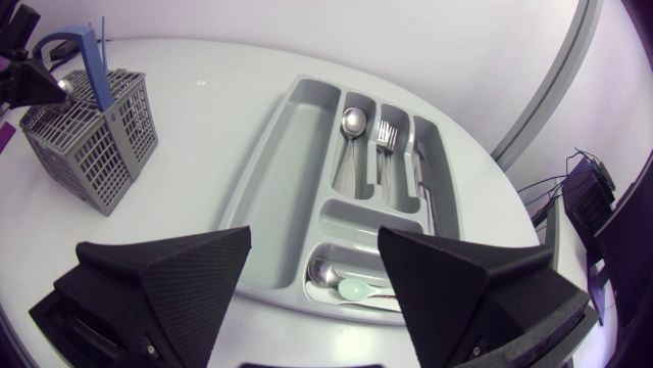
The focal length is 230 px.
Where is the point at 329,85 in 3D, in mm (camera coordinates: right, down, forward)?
(21, -155, 394)

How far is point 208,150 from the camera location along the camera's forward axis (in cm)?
30.9

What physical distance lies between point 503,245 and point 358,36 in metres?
0.621

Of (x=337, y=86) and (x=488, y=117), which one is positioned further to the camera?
(x=488, y=117)

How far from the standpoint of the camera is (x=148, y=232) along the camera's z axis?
210 mm

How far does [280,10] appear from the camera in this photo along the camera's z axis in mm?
530

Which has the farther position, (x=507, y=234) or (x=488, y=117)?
(x=488, y=117)

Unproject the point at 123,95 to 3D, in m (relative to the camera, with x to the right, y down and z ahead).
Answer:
(-0.215, -0.085, 0.181)

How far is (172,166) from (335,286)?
259 millimetres

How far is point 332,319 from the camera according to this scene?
0.203 metres

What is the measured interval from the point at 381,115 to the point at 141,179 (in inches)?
15.03

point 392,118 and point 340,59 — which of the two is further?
point 340,59

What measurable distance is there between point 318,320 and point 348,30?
65.6 centimetres

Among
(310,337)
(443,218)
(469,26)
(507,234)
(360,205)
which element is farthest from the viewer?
(469,26)

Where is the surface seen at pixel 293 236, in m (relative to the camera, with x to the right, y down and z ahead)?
(-0.027, 0.072, 0.254)

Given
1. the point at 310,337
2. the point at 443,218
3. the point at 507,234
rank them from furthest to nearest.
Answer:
the point at 507,234 > the point at 443,218 > the point at 310,337

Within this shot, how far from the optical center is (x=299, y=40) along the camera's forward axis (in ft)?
1.954

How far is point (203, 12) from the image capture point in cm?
52.9

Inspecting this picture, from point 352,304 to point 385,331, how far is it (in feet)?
0.175

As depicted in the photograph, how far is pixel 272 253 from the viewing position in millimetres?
237

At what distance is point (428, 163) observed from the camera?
393 mm

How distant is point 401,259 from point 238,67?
540mm

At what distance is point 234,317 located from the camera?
0.599 feet
